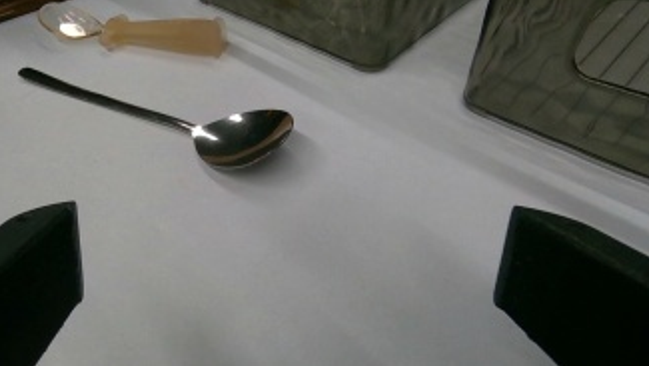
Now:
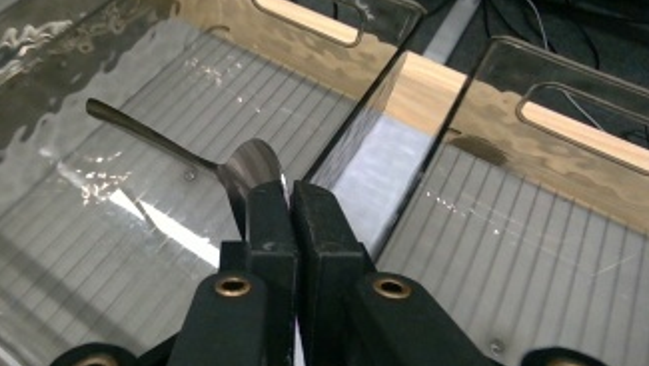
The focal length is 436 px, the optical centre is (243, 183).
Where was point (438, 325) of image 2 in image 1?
on the gripper
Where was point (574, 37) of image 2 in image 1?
out of view
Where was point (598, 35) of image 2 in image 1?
out of view
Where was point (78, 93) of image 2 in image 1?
out of view
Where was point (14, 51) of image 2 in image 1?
out of view
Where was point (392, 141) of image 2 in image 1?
out of view
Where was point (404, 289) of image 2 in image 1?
on the gripper
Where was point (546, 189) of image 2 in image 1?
out of view
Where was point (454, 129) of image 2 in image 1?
out of view
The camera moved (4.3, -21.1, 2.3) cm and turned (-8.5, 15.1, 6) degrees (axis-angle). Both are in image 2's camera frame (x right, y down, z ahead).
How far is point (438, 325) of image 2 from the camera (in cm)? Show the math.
Match in image 1: it moves with the camera, so can't triangulate
Depth ≈ 6.0 cm
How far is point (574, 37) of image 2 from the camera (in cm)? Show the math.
Match in image 1: out of view, so can't triangulate
Depth ≈ 126.9 cm
